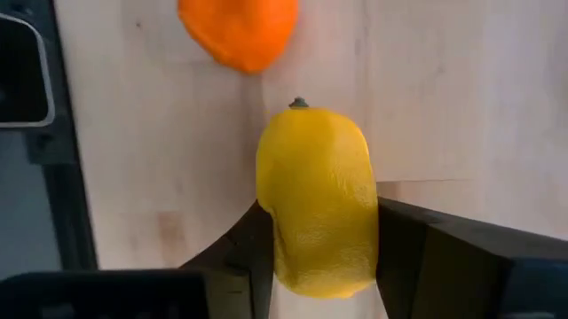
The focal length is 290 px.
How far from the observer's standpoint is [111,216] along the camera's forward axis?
0.13m

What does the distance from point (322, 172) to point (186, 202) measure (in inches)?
2.63

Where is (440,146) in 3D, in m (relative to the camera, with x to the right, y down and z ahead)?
(0.057, -0.005, 0.108)

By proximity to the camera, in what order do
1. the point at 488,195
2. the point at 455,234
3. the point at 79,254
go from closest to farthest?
the point at 455,234 → the point at 488,195 → the point at 79,254

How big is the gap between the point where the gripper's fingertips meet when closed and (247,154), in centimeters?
3.6

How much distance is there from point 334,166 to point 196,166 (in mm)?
62

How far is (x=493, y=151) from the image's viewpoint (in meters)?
0.11

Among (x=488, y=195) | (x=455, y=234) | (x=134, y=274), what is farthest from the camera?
(x=488, y=195)

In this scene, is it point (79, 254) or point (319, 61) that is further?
point (79, 254)

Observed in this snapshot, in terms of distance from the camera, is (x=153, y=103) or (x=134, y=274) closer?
(x=134, y=274)

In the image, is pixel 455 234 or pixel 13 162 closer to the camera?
pixel 455 234

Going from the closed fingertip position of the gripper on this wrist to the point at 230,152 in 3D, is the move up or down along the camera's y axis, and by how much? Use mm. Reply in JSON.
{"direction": "up", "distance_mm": 22}

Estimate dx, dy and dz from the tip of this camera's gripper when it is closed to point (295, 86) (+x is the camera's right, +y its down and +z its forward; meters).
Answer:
(-0.008, -0.047, 0.002)

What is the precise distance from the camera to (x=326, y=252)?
8.5 cm

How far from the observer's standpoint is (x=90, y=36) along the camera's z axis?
0.387 feet

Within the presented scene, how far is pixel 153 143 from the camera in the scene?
0.12m

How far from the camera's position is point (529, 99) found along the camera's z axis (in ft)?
0.34

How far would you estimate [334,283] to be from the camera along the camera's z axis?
86 millimetres

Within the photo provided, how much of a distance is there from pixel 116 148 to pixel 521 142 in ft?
0.53

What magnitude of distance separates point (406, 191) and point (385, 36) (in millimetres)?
59

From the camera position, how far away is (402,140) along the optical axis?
0.358 feet

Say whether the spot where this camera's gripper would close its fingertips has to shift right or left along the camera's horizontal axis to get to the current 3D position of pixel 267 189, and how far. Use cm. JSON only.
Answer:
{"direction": "left", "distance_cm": 1.8}

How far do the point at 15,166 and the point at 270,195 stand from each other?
0.12m

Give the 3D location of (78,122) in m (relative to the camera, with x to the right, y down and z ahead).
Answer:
(-0.092, -0.016, 0.124)

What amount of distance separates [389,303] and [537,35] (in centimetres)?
10.4

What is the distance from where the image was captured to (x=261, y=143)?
0.10 meters

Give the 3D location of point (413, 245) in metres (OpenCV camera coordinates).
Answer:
(0.029, 0.020, 0.067)
